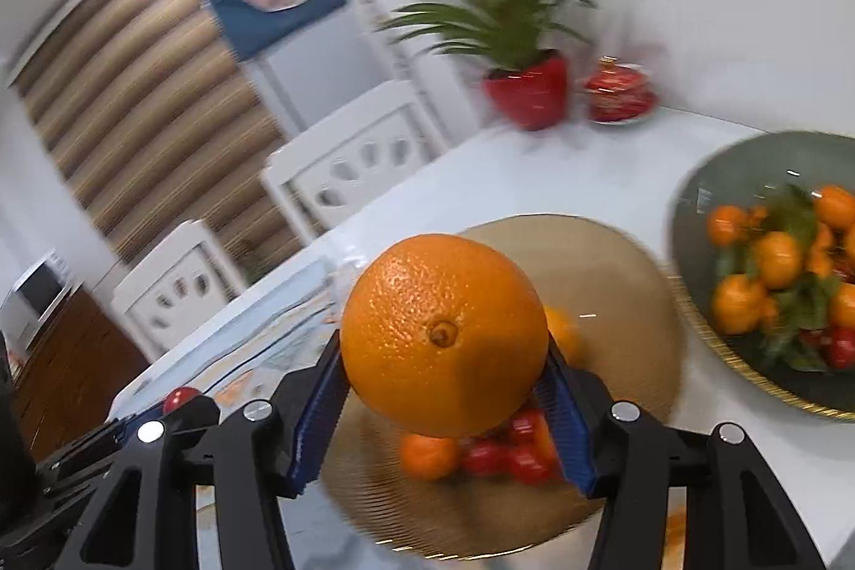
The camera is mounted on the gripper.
Toward the smaller orange at 726,223, the large orange at 444,337 must move in the image in this vertical direction: up.
If the smaller orange at 726,223 were picked up and set down at the large orange at 444,337, it would have traveled across the image to the left.
the smaller orange at 726,223 is the destination; in depth from the camera, the large orange at 444,337 goes farther
